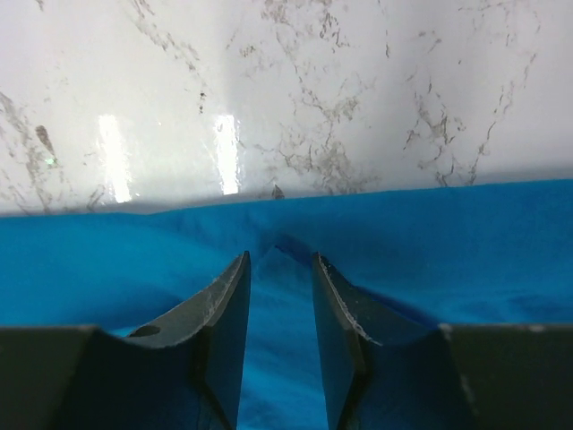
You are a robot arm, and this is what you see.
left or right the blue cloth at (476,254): Right.
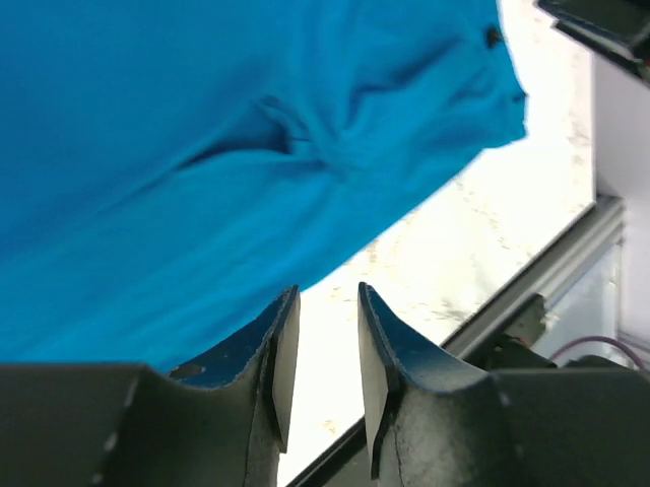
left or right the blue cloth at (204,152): Left.
